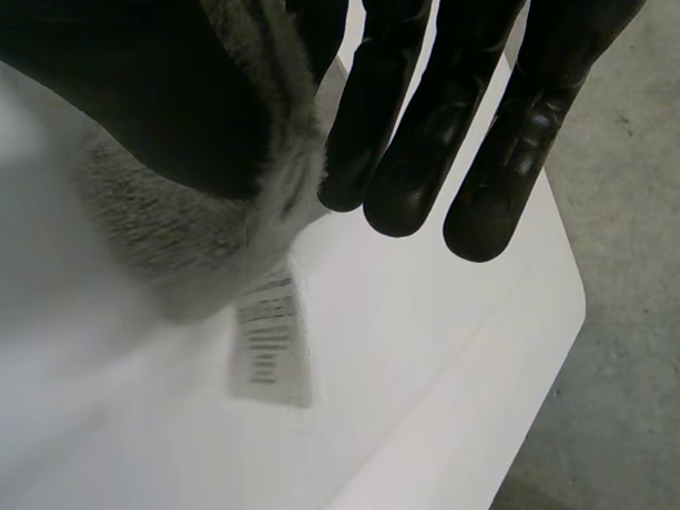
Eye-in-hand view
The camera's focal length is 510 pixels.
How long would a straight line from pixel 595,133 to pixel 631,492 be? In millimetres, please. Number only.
560

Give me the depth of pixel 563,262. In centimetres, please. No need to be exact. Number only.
68

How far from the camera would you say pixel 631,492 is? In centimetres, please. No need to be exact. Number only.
80

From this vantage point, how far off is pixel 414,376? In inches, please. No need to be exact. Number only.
16

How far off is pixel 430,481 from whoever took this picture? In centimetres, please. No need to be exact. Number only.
39

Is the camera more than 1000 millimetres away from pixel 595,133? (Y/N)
N

